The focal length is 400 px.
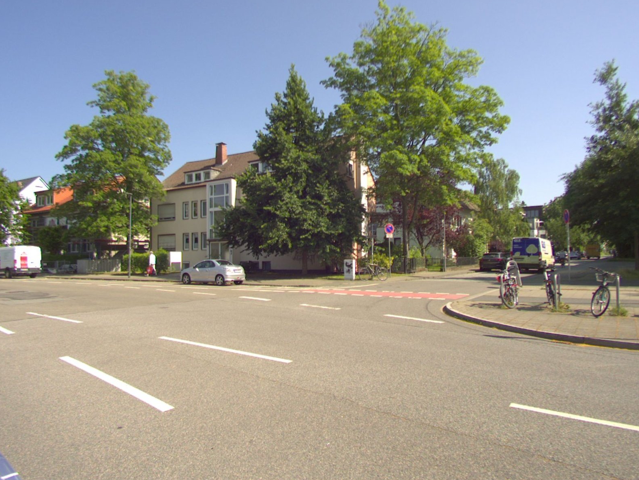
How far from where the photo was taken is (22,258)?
30353 mm

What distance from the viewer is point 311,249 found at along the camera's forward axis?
23631 mm

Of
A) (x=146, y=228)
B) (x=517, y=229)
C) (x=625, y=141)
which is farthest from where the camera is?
(x=517, y=229)

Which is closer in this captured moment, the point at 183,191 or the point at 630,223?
the point at 630,223

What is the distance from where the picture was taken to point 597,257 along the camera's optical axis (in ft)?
264

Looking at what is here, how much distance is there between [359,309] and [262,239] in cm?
1507

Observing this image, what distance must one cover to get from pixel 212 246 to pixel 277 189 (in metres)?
11.1

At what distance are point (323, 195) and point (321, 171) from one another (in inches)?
191

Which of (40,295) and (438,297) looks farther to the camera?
(40,295)

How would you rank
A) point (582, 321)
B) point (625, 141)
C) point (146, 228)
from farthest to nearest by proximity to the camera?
point (146, 228)
point (625, 141)
point (582, 321)

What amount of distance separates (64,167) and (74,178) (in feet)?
19.8

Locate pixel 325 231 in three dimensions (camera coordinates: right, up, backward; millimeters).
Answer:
(315, 469, -23098)

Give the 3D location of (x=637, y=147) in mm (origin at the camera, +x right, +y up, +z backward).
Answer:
(14540, 4098, -19315)

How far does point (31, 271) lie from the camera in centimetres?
3082

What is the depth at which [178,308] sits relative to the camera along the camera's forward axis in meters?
11.3

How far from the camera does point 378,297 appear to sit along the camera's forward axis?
571 inches

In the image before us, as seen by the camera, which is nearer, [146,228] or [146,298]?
[146,298]

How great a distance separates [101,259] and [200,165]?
1440 cm

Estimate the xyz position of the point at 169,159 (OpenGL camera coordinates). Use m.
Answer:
(-14.08, 7.32, -37.31)

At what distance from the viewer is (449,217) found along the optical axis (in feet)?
108

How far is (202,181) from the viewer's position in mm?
36269

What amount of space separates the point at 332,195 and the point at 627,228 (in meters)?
15.3

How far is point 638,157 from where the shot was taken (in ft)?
65.0
